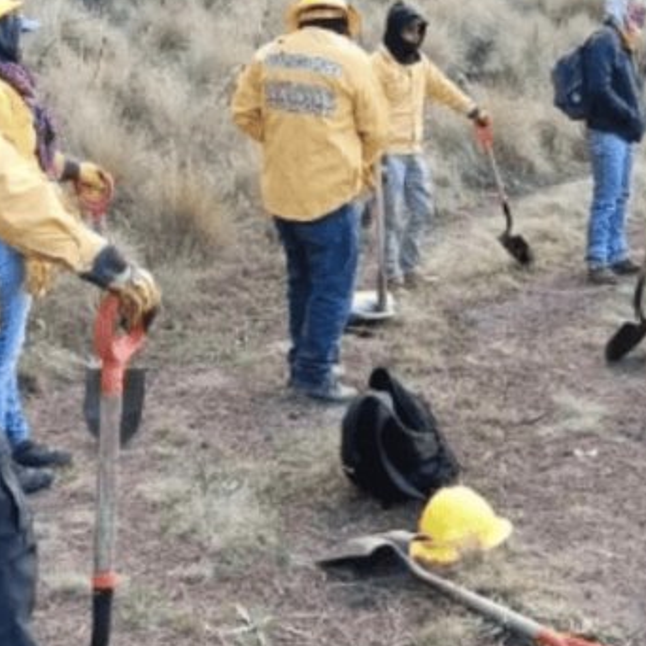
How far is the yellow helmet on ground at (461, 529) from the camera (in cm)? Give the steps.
Edge pixels: (416, 527), (513, 527)
Physical span ≈ 34.9 cm
Span in the image = 513 − 416 = 97 px
Focal length ≈ 1390 px
Depth = focal length × physical span ÷ span in the image = 1390 × 34.9 ÷ 97 = 500.1 cm
